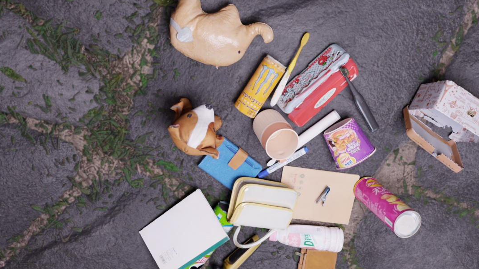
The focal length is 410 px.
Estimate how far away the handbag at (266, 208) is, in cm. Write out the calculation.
Edges: (248, 177), (248, 248)
Actual size parallel to the image plane ≈ 17.9 cm
Size in pixels = 248 − 177 = 71 px
Distance from the camera = focal length × actual size / size in pixels = 410 × 17.9 / 71 = 103.4 cm
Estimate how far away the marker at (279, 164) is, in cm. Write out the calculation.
Edges: (257, 177), (308, 148)
Actual size parallel to the image plane ≈ 15.0 cm
Size in pixels = √((308 − 257)² + (177 − 148)²) = 59 px
Distance from the camera = focal length × actual size / size in pixels = 410 × 15.0 / 59 = 104.2 cm
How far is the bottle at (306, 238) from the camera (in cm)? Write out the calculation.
Edges: (271, 233), (343, 242)
Actual size parallel to the image plane ≈ 19.5 cm
Size in pixels = √((343 − 271)² + (242 − 233)²) = 73 px
Distance from the camera = focal length × actual size / size in pixels = 410 × 19.5 / 73 = 109.5 cm
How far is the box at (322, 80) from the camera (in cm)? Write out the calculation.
Edges: (285, 113), (349, 54)
Actual size parallel to the image plane ≈ 20.8 cm
Size in pixels = √((349 − 285)² + (113 − 54)²) = 87 px
Distance from the camera = focal length × actual size / size in pixels = 410 × 20.8 / 87 = 98.0 cm
